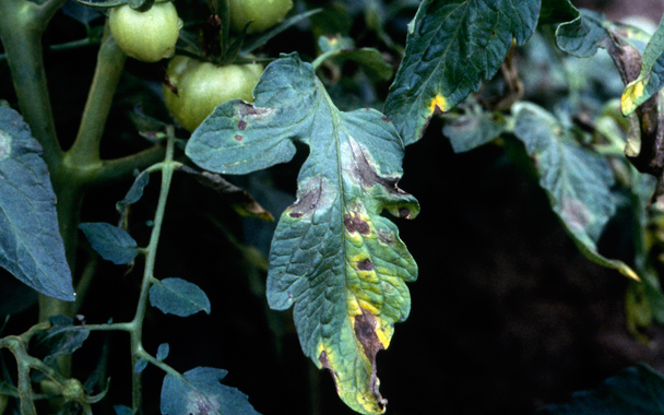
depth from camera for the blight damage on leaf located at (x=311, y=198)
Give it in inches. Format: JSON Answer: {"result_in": 9.5}
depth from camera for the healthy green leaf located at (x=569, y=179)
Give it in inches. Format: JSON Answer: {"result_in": 13.1}
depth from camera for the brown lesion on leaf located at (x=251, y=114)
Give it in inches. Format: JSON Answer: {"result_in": 9.6}
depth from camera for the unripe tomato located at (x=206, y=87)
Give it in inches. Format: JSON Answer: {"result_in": 10.1}
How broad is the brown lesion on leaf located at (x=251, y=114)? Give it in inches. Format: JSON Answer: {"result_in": 0.2}
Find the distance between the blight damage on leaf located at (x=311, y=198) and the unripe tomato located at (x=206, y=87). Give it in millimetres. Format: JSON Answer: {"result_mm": 52}
